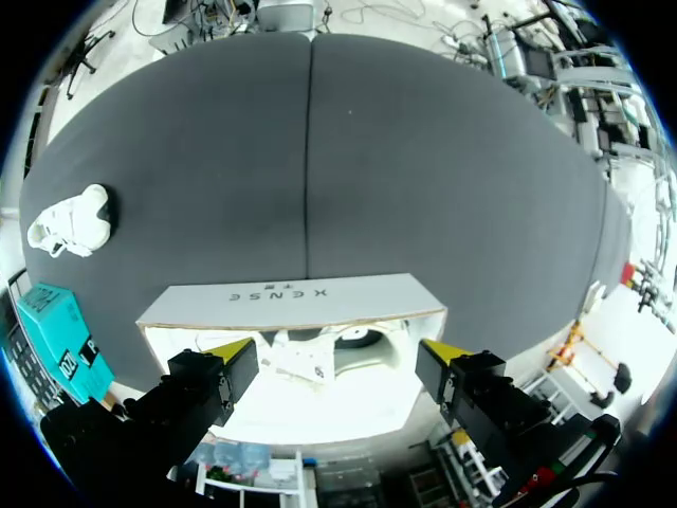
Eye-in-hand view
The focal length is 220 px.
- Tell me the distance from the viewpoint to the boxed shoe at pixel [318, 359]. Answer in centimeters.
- 22.1 cm.
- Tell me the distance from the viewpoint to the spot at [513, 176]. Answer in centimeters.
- 29.4 cm.
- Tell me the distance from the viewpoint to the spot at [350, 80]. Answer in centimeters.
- 21.9 cm.
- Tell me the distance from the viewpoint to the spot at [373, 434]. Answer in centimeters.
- 32.3 cm.
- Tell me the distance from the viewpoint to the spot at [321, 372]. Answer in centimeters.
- 21.9 cm.
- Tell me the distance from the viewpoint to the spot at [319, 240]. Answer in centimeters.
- 28.6 cm.
